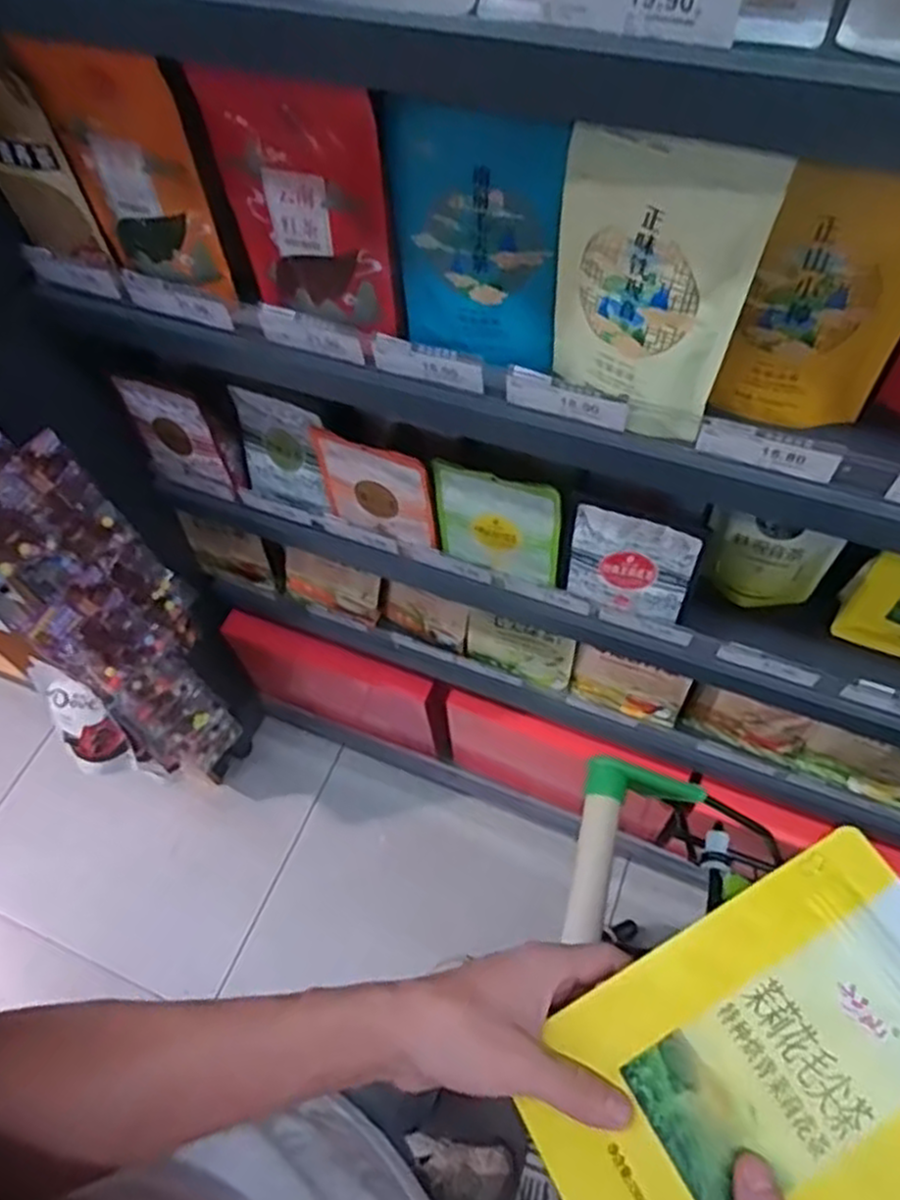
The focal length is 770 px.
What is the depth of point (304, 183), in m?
0.579
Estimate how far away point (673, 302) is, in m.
0.519
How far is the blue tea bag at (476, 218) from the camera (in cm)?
58.7
